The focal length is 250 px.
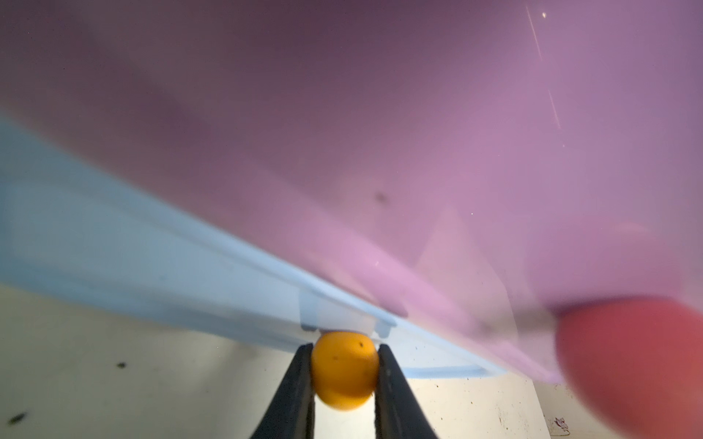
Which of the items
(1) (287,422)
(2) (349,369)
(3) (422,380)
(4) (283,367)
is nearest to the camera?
(1) (287,422)

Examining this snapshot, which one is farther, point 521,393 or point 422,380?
point 521,393

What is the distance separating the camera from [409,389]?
7.1cm

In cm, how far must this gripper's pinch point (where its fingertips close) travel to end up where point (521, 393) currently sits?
47.7

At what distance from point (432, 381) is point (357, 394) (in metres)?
0.165

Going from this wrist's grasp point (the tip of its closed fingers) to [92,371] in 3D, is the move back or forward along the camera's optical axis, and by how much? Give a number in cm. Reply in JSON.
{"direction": "back", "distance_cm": 2.4}

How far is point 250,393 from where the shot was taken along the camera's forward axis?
0.100m

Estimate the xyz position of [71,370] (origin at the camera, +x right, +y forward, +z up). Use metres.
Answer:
(-0.076, 0.068, -0.040)

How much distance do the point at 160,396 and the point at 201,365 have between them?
0.043 feet

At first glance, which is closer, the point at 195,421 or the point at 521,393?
the point at 195,421

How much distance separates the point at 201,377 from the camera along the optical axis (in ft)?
0.295

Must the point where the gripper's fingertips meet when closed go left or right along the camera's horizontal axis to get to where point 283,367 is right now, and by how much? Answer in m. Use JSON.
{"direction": "left", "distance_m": 0.030}

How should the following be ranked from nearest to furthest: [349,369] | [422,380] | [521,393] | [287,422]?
[287,422] < [349,369] < [422,380] < [521,393]

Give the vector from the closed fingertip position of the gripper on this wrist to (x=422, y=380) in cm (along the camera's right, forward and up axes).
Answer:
(6.1, 10.2, -7.2)

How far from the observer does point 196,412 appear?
8.6cm

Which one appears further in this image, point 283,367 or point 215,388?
point 283,367

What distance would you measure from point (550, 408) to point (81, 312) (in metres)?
0.765

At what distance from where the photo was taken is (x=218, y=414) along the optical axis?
0.090 metres

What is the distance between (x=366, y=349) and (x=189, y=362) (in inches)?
2.52

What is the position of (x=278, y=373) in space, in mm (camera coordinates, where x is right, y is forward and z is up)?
(-31, 112, -67)

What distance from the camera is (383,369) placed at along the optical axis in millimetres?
79

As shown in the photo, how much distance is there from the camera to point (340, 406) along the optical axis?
81 mm

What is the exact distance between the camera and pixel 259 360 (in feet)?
0.351

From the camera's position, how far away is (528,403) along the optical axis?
1.359 feet

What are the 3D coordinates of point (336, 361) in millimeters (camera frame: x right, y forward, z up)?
(-3, 82, -46)

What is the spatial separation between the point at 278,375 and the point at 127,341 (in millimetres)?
60
